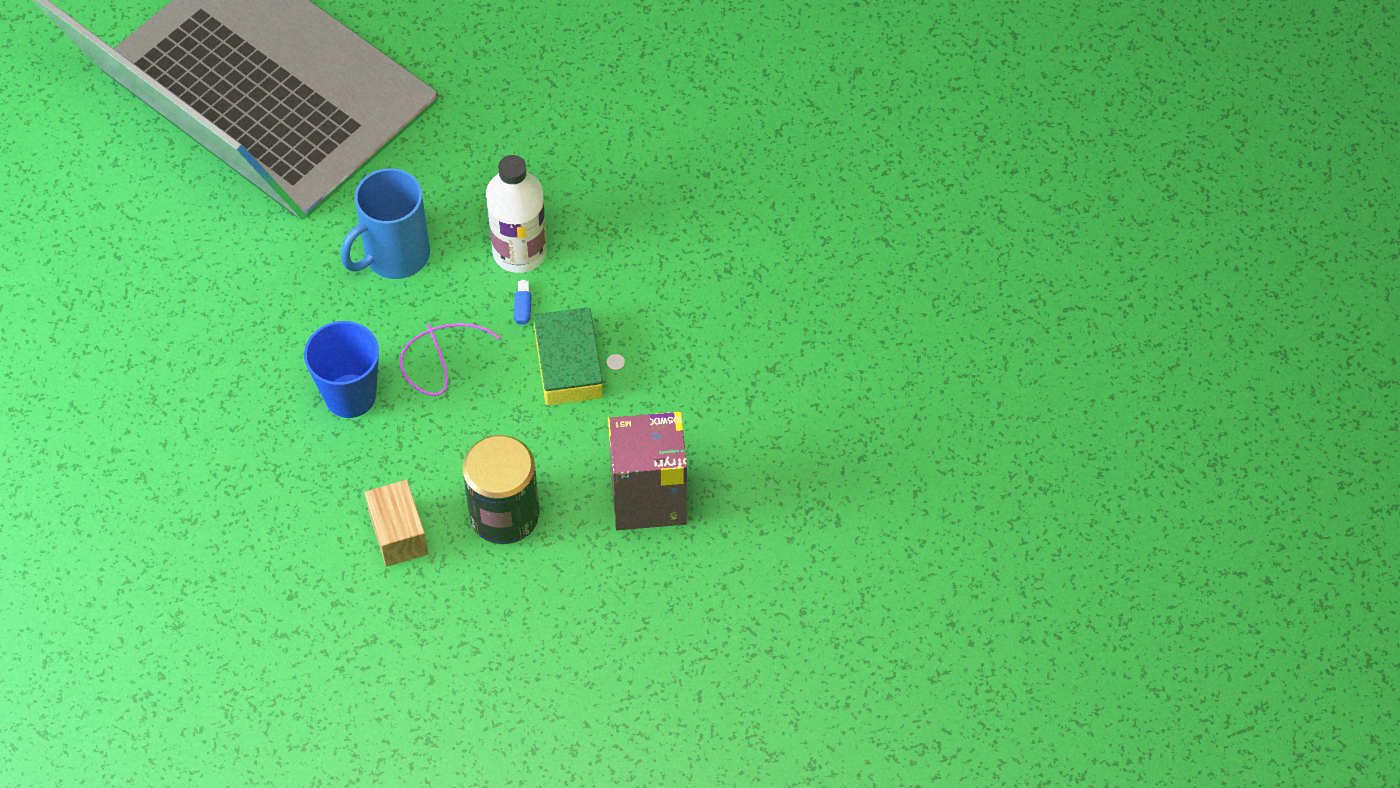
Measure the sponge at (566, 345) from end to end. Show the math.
Actual size ≈ 10.4 cm
Endpoints: (561, 311), (575, 401)
Size in the image = sqrt((575 - 561)^2 + (401 - 311)^2) = 91 px
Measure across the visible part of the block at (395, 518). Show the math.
Actual size ≈ 8.0 cm
Endpoints: (385, 486), (408, 559)
Size in the image = sqrt((408 - 385)^2 + (559 - 486)^2) = 77 px
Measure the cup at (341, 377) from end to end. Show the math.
Actual size ≈ 10.2 cm
Endpoints: (341, 321), (341, 416)
Size in the image = 416 - 321 = 95 px
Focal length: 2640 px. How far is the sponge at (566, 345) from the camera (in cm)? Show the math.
Depth = focal length * actual size / size in the image = 2640 * 10.4 / 91 = 301.7 cm
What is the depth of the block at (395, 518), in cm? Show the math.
Depth = focal length * actual size / size in the image = 2640 * 8.0 / 77 = 274.3 cm
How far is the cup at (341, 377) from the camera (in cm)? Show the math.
Depth = focal length * actual size / size in the image = 2640 * 10.2 / 95 = 283.5 cm
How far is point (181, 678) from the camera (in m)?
2.69
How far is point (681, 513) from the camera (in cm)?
276.0
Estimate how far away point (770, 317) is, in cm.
291.7
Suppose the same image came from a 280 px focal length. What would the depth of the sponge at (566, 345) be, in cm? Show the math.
Depth = focal length * actual size / size in the image = 280 * 10.4 / 91 = 32.0 cm
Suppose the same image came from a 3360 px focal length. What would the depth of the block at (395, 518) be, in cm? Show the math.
Depth = focal length * actual size / size in the image = 3360 * 8.0 / 77 = 349.1 cm
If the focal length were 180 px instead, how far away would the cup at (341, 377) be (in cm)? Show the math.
Depth = focal length * actual size / size in the image = 180 * 10.2 / 95 = 19.3 cm
